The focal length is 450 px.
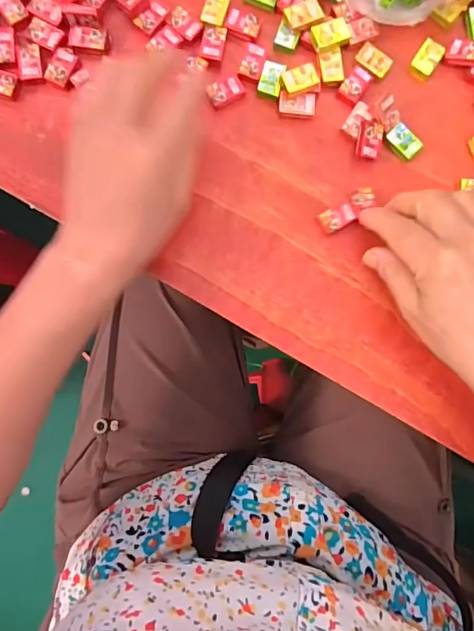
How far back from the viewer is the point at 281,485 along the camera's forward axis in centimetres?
35.9

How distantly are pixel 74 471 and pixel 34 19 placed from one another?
0.365 meters

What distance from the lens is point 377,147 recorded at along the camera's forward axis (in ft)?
1.075

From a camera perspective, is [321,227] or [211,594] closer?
[211,594]

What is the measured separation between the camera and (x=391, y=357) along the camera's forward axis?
32.7 centimetres

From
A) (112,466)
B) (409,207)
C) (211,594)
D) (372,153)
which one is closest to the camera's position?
(211,594)

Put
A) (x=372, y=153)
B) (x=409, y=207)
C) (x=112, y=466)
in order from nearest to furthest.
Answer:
(x=409, y=207) → (x=372, y=153) → (x=112, y=466)

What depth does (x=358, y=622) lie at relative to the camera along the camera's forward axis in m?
0.251

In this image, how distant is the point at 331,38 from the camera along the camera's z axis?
0.326 m

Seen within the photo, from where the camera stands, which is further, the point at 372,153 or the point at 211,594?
the point at 372,153

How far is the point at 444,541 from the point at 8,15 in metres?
0.532

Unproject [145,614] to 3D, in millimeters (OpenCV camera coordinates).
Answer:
(-46, 150, 228)

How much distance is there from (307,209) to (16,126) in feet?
0.722

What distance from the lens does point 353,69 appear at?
13.11 inches

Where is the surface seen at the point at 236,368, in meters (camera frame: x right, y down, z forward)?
(0.000, 0.051, 0.438)

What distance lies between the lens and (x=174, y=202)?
28.1cm

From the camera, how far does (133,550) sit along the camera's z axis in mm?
336

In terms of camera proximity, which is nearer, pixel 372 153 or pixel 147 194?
pixel 147 194

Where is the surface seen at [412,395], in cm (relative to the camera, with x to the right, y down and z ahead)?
(12.7, 5.8, 32.7)

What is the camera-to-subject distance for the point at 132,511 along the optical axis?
0.357m

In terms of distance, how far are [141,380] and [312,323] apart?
0.539 ft

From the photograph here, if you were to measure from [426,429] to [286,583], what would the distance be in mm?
144

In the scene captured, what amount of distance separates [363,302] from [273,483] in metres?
0.159
